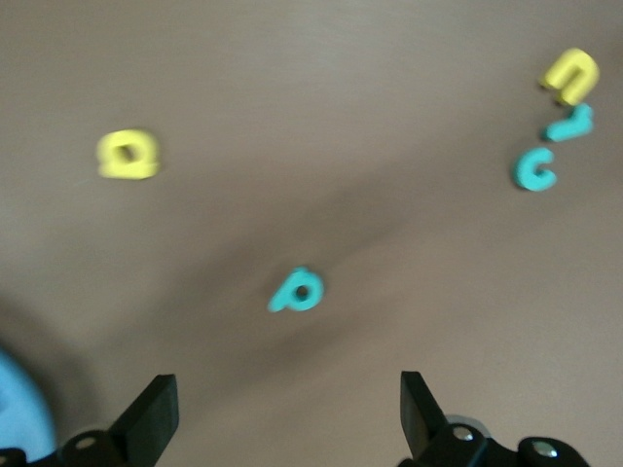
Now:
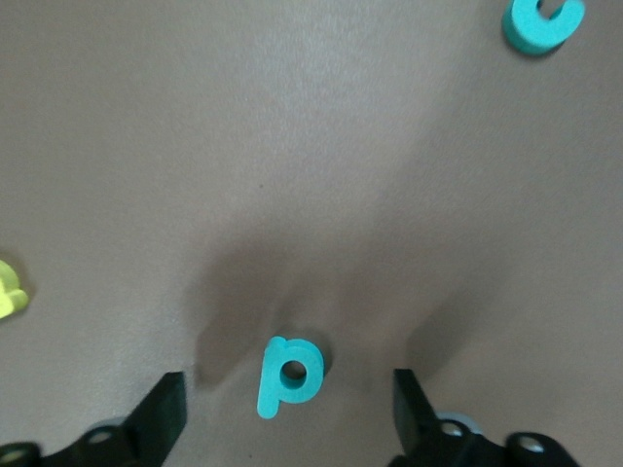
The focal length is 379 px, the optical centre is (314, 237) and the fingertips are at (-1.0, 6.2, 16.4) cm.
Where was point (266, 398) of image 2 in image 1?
[276, 302]
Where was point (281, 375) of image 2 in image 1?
[292, 292]
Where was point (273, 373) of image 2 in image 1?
[286, 290]
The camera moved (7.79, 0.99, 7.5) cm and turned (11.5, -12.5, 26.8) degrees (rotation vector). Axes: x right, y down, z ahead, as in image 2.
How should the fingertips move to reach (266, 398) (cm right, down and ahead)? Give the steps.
Same point in image 1: (276, 302)
Lens distortion: small
With the camera's turn undone = (276, 302) rotated by (-11.5, 12.5, -26.8) degrees = (411, 374)
Parallax in x = 411 - 266 = 145 px
Pixels from centre = 411 - 314 = 97 px
Depth = (focal length · move right - pixels from centre · move ahead) / parallax = (379 · 7.79 - 97 · 7.5) / 145 = (2952.41 - 727.5) / 145 = 2224.91 / 145 = 15.3 cm
Right of the camera = (x - centre x) · depth / focal length = (266 - 314) · 15.3 / 379 = -1.9 cm
Down from the camera = (y - centre y) · depth / focal length = (398 - 237) · 15.3 / 379 = 6.5 cm
From the fingertips = (right, down, depth) - fingertips = (-1.9, 6.5, 15.3) - (-1.0, 6.2, 16.4) = (-0.9, 0.3, -1.1) cm
If I closed now, would that point be between the fingertips? yes
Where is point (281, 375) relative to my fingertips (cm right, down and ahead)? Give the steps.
Same point in image 1: (292, 292)
Lens distortion: small
With the camera's turn undone = (292, 292) rotated by (-11.5, 12.5, -26.8) degrees = (421, 357)
Parallax in x = 421 - 281 = 140 px
Pixels from centre = 421 - 314 = 107 px
Depth = (focal length · move right - pixels from centre · move ahead) / parallax = (379 · 7.79 - 107 · 7.5) / 140 = (2952.41 - 802.5) / 140 = 2149.91 / 140 = 15.4 cm
Right of the camera = (x - centre x) · depth / focal length = (281 - 314) · 15.4 / 379 = -1.3 cm
Down from the camera = (y - centre y) · depth / focal length = (375 - 237) · 15.4 / 379 = 5.6 cm
From the fingertips = (right, down, depth) - fingertips = (-1.3, 5.6, 15.4) - (-1.0, 6.2, 16.4) = (-0.3, -0.6, -1.0) cm
If I closed now, would that point be between the fingertips? yes
